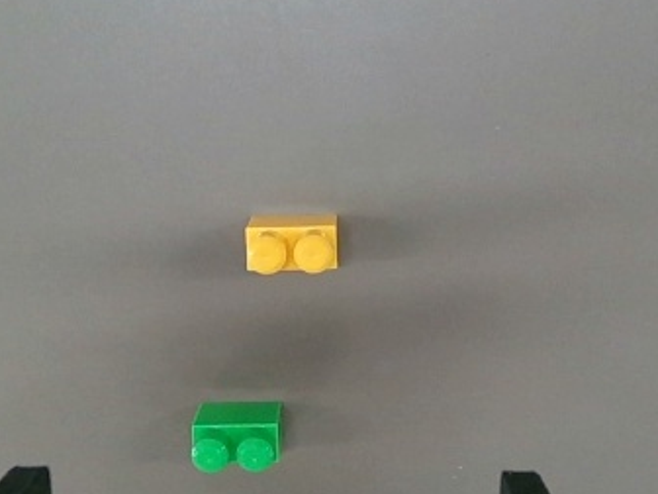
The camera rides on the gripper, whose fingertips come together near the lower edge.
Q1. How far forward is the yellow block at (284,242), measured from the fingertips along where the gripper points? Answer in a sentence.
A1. To be level with the yellow block at (284,242), the gripper must still advance 34.9 cm.

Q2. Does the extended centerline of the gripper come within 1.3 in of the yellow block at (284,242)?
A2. Yes

